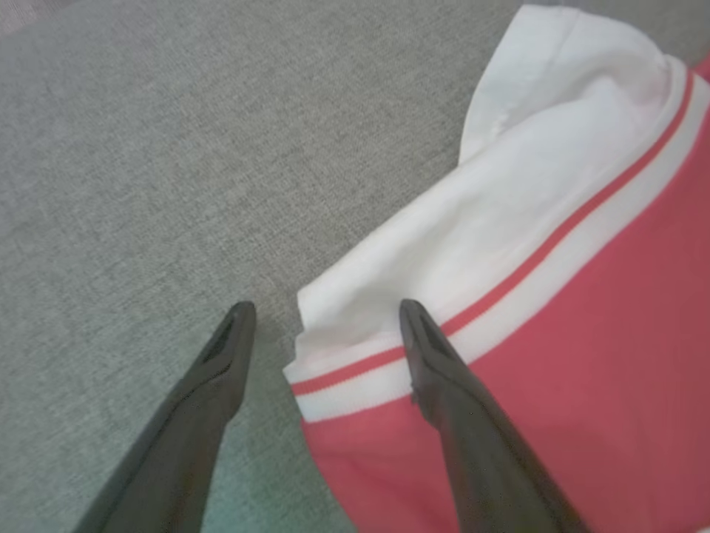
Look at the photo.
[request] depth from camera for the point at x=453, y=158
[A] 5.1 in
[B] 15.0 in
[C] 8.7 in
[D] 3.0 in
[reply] A
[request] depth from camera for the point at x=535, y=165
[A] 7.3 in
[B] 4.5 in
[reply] B
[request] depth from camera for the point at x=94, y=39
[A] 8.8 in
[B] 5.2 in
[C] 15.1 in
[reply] B
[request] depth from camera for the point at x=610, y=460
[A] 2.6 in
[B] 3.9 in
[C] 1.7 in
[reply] B
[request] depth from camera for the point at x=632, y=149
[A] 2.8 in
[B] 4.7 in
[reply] B
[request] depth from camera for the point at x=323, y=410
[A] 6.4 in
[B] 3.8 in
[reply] B
